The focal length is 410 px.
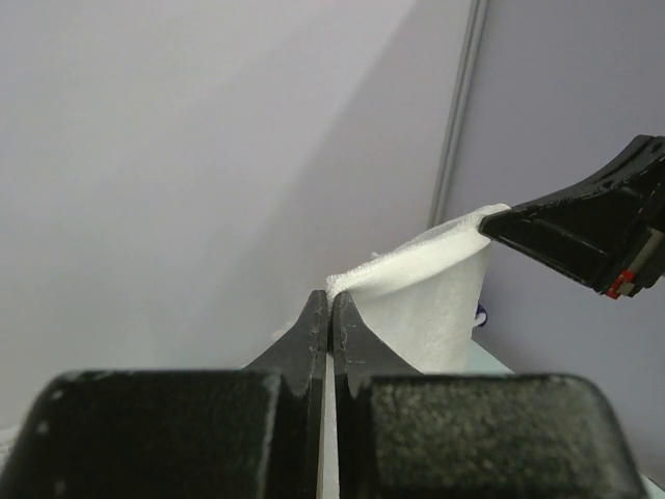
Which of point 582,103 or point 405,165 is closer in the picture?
point 582,103

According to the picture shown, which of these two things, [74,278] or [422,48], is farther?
[422,48]

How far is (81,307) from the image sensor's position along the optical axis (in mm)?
650

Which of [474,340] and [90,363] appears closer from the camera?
[90,363]

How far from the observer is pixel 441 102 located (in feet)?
2.888

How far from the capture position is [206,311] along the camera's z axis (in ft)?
2.609

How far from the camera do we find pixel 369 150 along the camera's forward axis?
83.0 cm

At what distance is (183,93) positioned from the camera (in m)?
0.583

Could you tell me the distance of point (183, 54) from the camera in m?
0.560

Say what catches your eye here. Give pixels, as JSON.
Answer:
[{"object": "towel", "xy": [426, 296]}]

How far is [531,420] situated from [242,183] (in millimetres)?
704

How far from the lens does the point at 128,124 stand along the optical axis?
0.562 m

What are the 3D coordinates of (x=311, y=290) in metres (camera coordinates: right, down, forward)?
(-0.045, 0.094, 0.939)

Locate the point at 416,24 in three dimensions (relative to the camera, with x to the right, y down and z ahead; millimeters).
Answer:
(159, -416, 750)

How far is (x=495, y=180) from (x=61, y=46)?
789mm

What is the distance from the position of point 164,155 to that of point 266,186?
0.185 metres

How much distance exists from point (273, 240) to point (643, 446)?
80.5 cm

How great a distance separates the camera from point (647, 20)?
613mm
